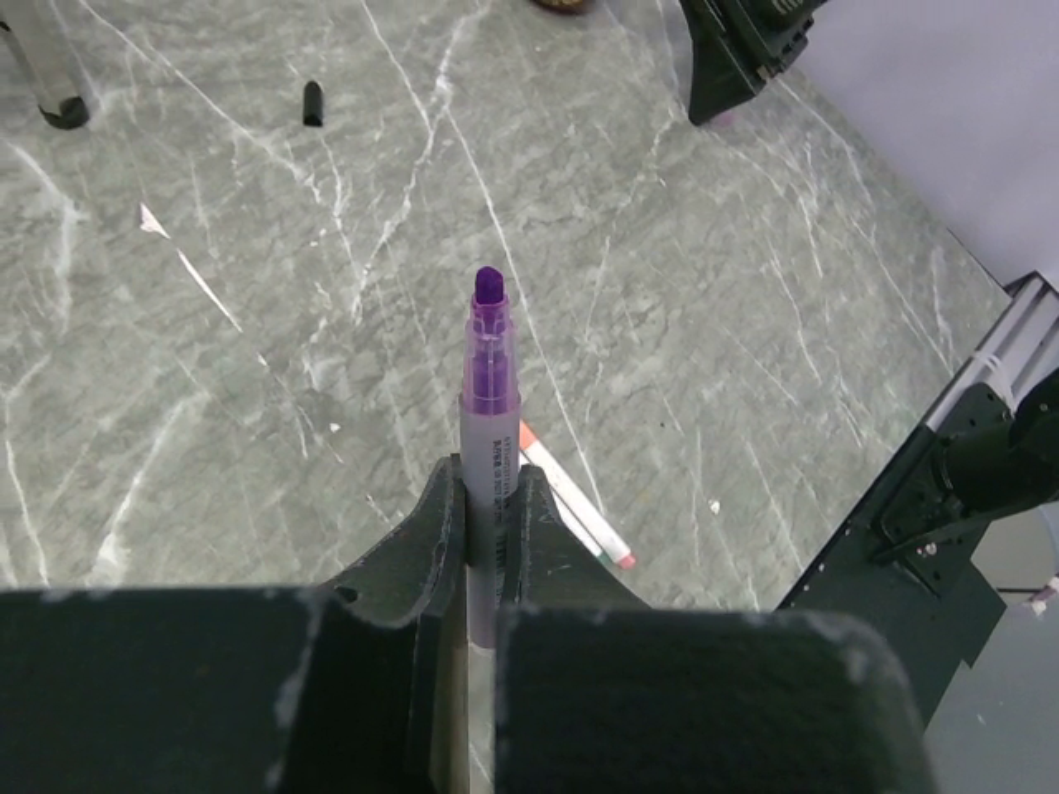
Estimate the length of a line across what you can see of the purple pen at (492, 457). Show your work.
Physical size: about 1.1 cm
Endpoints: (460, 457), (518, 457)
Apparent size = 518 - 460 = 58 px
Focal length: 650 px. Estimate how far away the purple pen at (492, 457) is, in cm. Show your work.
Depth = focal length * physical size / apparent size = 650 * 1.1 / 58 = 12.3 cm
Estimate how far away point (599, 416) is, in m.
0.421
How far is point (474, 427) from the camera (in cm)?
11.9
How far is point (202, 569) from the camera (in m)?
0.316
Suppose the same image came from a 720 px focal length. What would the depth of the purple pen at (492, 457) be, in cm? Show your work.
Depth = focal length * physical size / apparent size = 720 * 1.1 / 58 = 13.7 cm
